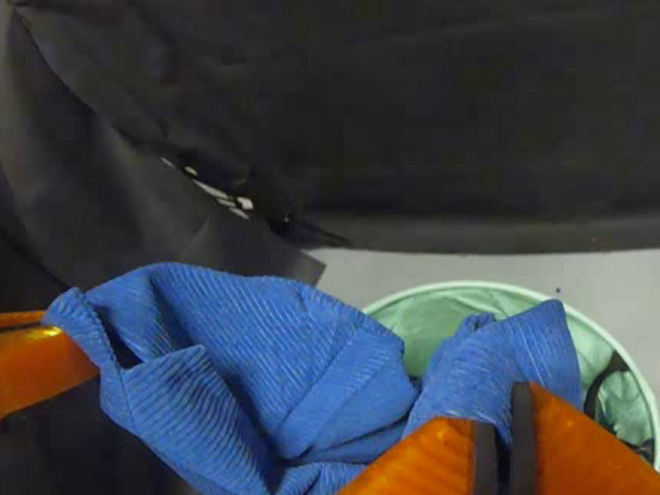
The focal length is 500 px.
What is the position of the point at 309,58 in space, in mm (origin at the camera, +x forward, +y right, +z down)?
(741, -49, -337)

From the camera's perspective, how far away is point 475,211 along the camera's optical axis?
1006 millimetres

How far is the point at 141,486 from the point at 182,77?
1.050 m

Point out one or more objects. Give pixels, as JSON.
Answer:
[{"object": "pale green laundry hamper", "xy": [625, 361]}, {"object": "blue garment", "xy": [246, 376]}]

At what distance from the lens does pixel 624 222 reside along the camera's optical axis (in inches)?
34.46

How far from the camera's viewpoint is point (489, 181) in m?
0.900

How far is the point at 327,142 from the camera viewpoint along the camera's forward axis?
911 millimetres

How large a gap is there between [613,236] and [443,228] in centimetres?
38.0

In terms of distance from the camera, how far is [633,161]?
0.731 metres

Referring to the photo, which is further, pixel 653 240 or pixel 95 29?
pixel 653 240

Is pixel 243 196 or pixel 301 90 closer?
pixel 301 90

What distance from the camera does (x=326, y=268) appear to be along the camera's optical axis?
4.238 feet

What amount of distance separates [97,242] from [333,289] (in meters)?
0.631

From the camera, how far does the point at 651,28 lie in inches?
19.92

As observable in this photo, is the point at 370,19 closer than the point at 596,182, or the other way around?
the point at 370,19

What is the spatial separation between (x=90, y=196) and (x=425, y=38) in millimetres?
876

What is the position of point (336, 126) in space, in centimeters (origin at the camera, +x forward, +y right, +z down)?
(86.7, 0.6, -24.6)

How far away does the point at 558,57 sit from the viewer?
0.606m
